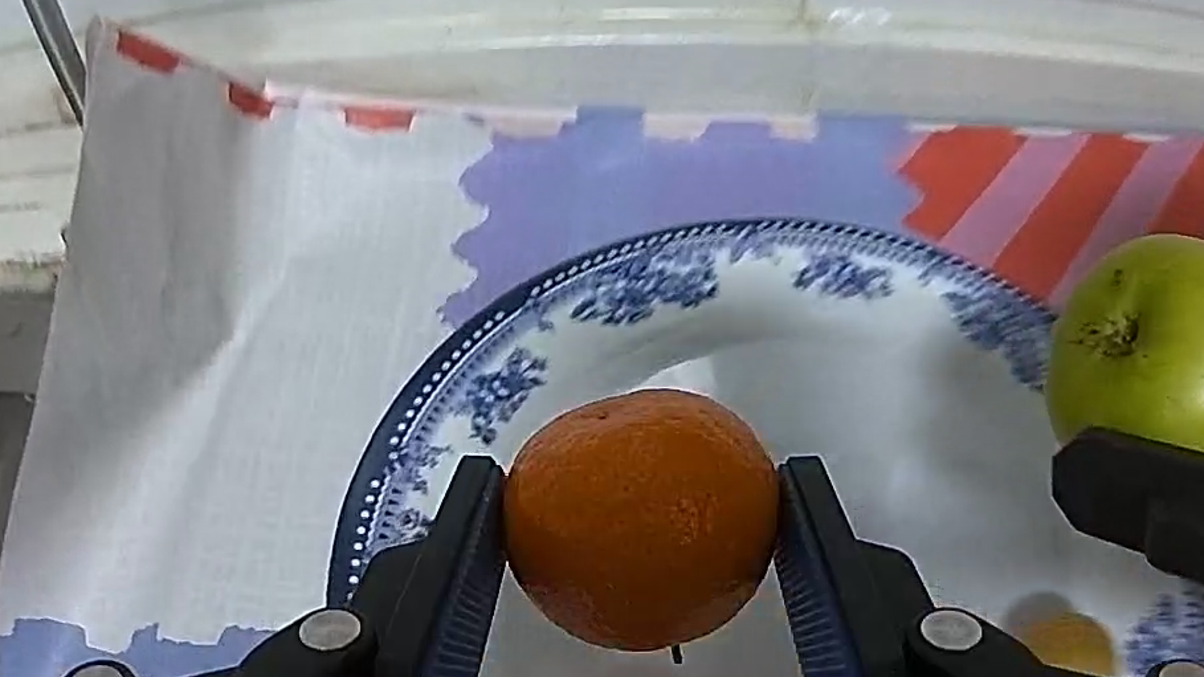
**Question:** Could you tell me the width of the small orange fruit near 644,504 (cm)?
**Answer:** roughly 3.8 cm

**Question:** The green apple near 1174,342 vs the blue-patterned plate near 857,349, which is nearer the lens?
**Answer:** the green apple

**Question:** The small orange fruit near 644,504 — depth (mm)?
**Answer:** roughly 102 mm

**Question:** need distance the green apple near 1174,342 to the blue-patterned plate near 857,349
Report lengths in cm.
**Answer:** roughly 11.5 cm

